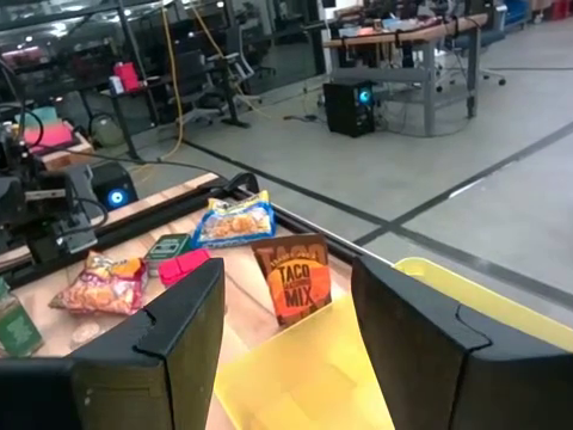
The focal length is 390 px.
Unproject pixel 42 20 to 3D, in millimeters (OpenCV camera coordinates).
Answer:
(-2480, -1972, 3730)

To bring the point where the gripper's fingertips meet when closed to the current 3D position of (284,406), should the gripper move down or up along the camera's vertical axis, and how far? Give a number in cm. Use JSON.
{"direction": "down", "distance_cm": 16.4}

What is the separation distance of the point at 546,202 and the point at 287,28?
425.2 cm

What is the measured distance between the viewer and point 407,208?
93.60 inches

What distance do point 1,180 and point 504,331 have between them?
1.849 ft

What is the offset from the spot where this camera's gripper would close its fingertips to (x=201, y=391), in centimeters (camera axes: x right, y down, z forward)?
(-2.0, 1.8, -3.1)

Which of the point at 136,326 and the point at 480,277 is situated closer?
the point at 136,326

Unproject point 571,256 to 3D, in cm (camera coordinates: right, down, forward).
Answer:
(124.6, 18.1, 178.7)

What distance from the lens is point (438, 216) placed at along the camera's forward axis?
224.3cm

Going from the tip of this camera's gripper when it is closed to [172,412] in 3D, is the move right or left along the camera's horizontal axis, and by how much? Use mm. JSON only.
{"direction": "left", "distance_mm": 21}

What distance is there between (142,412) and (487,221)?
234.4 centimetres

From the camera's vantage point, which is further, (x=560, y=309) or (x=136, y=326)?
(x=560, y=309)

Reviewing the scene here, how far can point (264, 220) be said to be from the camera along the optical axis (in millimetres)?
647

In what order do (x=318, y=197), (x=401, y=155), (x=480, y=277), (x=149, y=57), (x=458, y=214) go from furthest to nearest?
1. (x=149, y=57)
2. (x=401, y=155)
3. (x=318, y=197)
4. (x=458, y=214)
5. (x=480, y=277)

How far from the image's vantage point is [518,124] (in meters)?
3.218

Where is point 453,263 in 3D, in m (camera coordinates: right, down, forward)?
(0.773, 0.225, 1.872)

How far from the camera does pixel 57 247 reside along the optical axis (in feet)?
2.201

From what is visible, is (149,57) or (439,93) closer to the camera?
(439,93)

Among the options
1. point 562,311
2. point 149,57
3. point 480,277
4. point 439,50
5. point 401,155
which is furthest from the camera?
point 149,57

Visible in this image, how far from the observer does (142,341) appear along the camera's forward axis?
2.42 inches

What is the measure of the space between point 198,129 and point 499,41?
170.05 inches

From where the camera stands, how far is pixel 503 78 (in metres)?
4.353

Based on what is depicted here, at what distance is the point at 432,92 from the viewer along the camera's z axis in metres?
3.212

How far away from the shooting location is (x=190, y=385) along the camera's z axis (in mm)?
71

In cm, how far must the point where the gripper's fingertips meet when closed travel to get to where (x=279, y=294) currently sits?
33.2

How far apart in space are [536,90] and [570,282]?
2.960m

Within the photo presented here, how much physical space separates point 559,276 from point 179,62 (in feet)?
13.721
